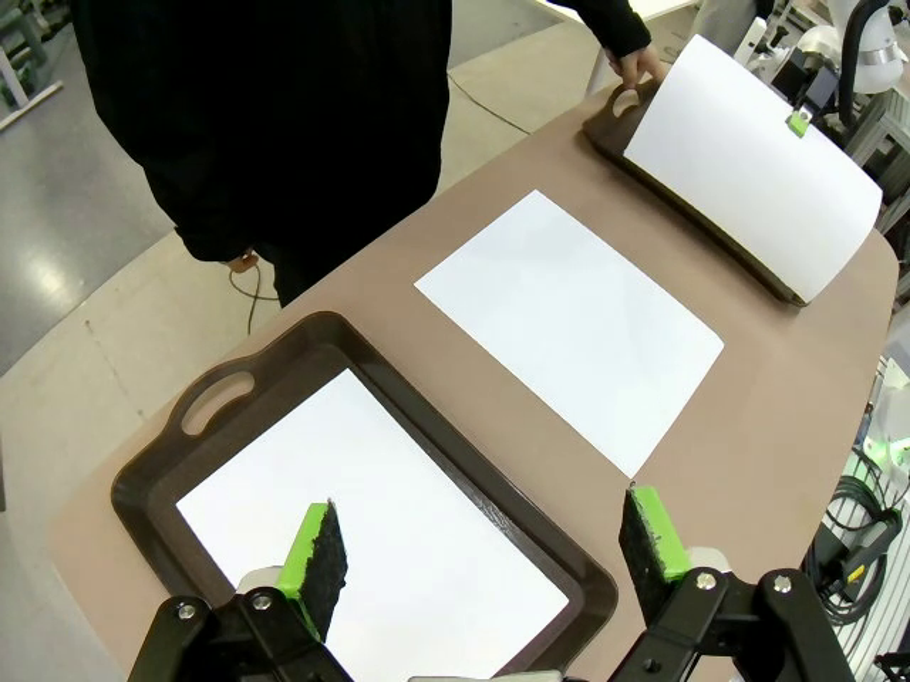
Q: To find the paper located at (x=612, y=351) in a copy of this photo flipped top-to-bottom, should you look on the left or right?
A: Right.
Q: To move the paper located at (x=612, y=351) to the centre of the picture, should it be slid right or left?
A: Left.
